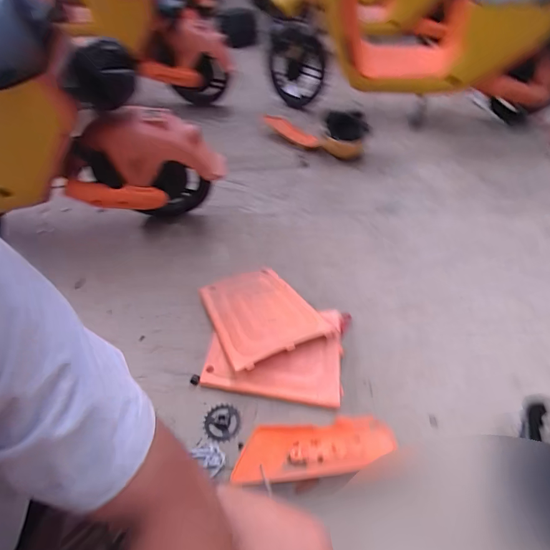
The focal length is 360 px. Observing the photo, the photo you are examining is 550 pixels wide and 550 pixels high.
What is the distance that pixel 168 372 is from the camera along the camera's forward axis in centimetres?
92.0

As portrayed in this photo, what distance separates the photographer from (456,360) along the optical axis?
101.9 centimetres

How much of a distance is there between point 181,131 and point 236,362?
63.6 centimetres

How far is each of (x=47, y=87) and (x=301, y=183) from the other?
942mm

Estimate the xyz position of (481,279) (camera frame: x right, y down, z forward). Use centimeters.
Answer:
(69.2, 1.4, 122.3)

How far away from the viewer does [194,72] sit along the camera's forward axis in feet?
5.438

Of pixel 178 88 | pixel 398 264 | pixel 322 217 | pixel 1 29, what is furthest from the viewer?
pixel 178 88

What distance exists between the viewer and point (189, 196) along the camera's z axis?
49.39 inches

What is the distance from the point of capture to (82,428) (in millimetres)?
226

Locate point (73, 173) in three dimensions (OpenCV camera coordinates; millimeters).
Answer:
(-583, -294, 1056)

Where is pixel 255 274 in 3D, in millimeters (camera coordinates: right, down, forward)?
(-60, -3, 1122)

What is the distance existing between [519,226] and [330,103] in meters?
1.074

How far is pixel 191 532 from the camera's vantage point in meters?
0.260

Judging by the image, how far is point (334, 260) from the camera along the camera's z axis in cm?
124.5

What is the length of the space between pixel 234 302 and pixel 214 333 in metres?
0.104

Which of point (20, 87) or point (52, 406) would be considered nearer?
point (52, 406)

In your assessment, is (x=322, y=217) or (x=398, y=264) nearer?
(x=398, y=264)

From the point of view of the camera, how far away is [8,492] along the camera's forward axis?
1.052ft

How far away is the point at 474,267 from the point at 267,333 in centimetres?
78.7

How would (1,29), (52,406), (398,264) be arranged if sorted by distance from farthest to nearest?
(398,264) → (1,29) → (52,406)

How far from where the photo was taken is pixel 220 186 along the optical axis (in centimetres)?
144.4

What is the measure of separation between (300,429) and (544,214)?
132.1 cm

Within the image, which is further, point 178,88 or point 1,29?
point 178,88
